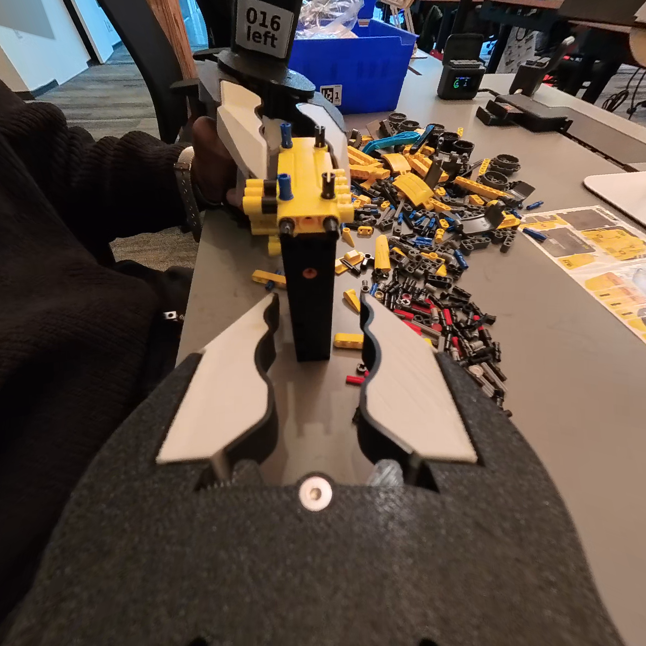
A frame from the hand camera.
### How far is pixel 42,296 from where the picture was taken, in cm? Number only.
18.8

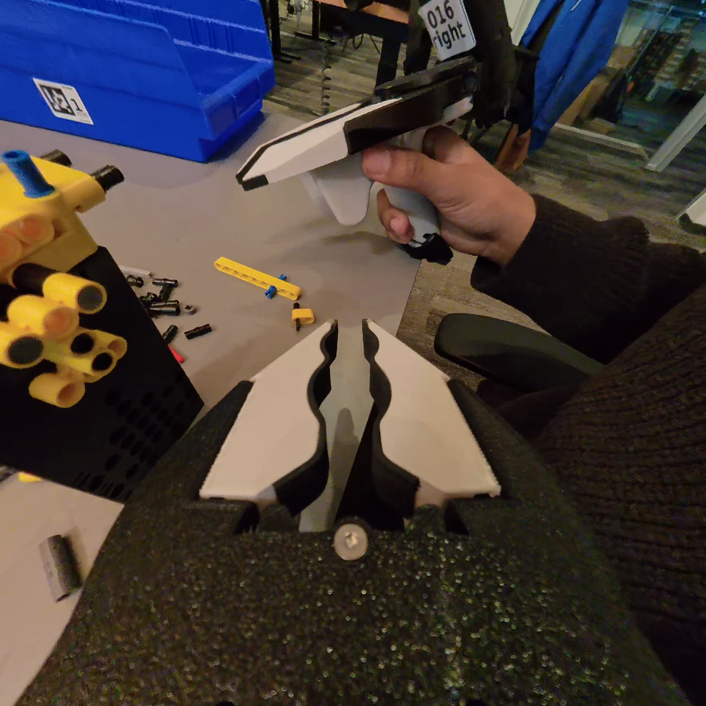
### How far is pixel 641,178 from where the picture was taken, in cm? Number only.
251.3

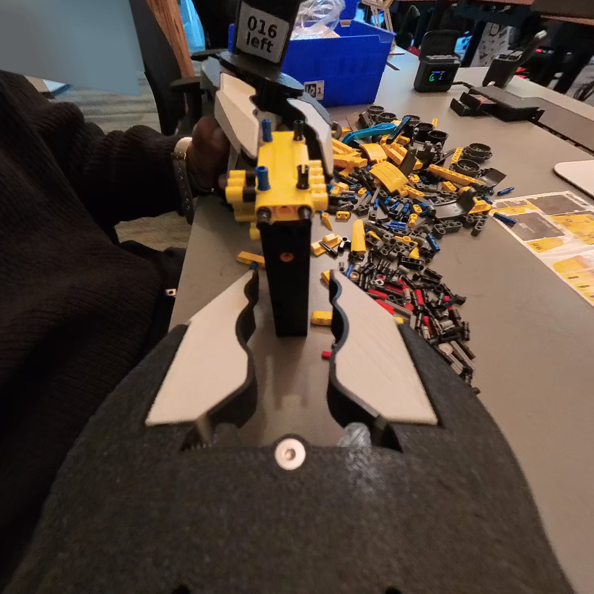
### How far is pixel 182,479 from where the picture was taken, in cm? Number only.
4.8

